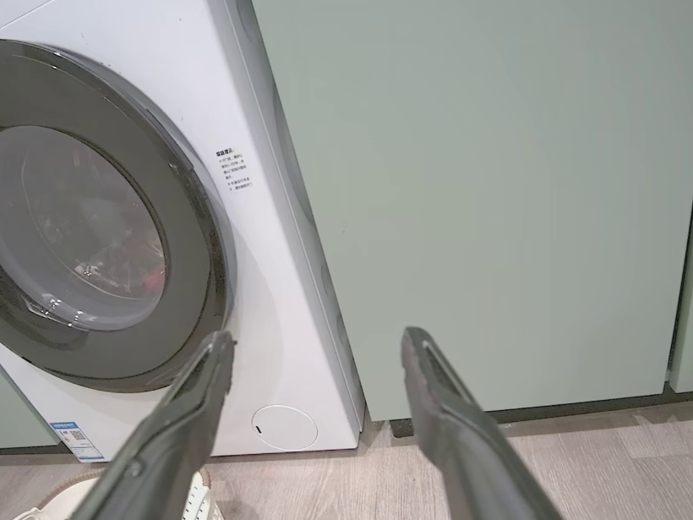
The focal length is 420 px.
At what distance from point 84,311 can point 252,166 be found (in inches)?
15.98

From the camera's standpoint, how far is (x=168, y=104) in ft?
1.483

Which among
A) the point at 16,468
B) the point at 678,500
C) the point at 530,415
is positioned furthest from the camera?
the point at 16,468

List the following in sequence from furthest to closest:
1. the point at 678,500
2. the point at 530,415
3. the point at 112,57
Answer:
the point at 530,415, the point at 678,500, the point at 112,57

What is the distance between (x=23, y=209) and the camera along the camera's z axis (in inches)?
22.20

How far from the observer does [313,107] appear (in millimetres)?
452

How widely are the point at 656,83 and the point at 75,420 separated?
39.58 inches

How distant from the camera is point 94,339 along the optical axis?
23.78 inches

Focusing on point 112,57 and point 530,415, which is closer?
point 112,57

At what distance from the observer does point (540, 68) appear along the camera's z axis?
16.71 inches

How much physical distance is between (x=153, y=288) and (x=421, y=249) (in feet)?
1.296

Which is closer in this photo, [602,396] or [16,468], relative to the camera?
[602,396]

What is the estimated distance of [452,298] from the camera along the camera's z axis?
545mm

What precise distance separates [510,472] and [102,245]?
651 mm

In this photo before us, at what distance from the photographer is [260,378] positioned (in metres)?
0.627

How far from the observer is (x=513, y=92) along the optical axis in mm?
435

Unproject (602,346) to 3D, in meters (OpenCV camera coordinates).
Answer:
(0.341, 0.115, 0.562)

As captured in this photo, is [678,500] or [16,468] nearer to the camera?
[678,500]

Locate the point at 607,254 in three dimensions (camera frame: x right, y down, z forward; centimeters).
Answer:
(30.9, -0.6, 50.6)

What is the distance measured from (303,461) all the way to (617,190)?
622 millimetres

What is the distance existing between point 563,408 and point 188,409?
2.273ft

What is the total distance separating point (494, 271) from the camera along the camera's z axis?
52.4 cm

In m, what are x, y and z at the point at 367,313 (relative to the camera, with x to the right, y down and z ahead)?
(0.028, 0.074, 0.563)
